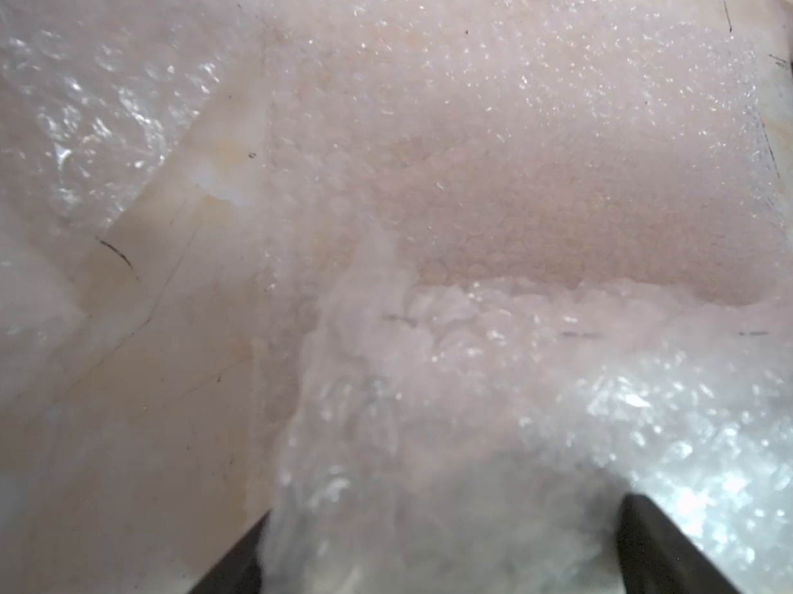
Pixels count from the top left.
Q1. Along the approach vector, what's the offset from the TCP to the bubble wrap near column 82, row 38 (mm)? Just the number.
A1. 58

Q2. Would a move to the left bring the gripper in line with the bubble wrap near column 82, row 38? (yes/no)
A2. Yes

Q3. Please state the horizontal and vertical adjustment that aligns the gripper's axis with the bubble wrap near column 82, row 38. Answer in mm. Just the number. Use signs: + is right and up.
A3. (-93, 89)

